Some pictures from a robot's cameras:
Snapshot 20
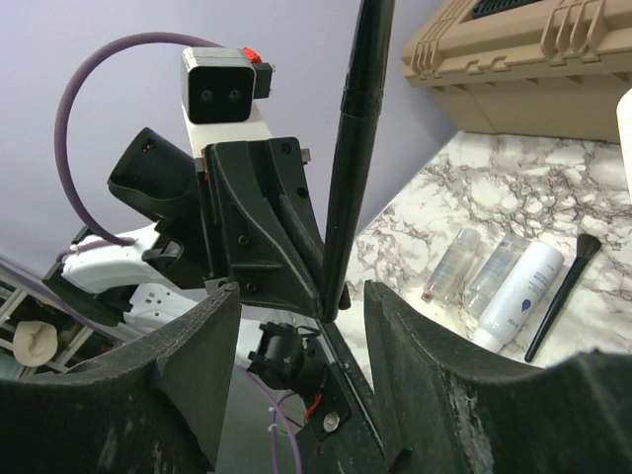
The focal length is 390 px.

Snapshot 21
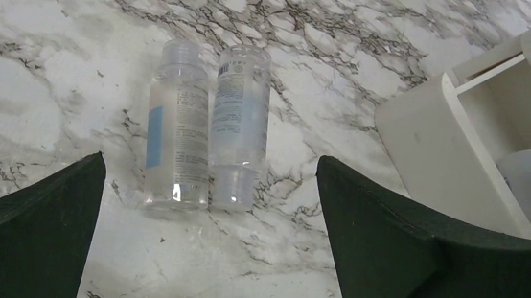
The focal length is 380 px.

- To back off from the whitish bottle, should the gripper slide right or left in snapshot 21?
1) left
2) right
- 2
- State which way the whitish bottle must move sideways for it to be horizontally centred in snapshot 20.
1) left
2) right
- 1
